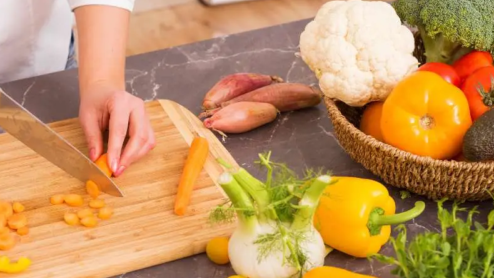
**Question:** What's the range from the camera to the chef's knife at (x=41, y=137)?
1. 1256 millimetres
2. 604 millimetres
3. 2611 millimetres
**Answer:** 1. 1256 millimetres

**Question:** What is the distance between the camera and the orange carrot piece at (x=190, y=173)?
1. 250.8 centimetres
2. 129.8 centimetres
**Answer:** 2. 129.8 centimetres

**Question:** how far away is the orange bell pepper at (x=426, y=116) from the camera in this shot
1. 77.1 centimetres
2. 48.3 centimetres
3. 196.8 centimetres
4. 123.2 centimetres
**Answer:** 4. 123.2 centimetres

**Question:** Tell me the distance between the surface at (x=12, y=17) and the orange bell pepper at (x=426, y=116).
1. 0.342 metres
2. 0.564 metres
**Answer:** 2. 0.564 metres

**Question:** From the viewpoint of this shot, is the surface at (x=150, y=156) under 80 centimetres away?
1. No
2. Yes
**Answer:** 1. No

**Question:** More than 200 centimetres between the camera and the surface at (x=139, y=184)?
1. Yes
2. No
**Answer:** 2. No

